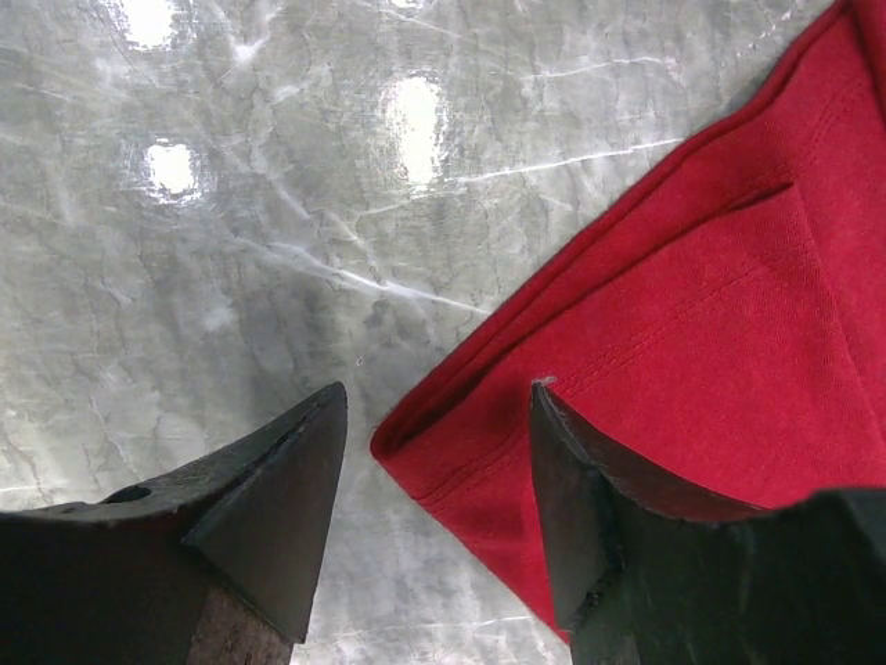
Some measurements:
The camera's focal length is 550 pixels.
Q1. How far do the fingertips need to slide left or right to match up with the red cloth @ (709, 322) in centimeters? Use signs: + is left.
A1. -8.5

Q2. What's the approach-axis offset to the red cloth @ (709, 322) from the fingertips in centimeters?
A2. 2.9

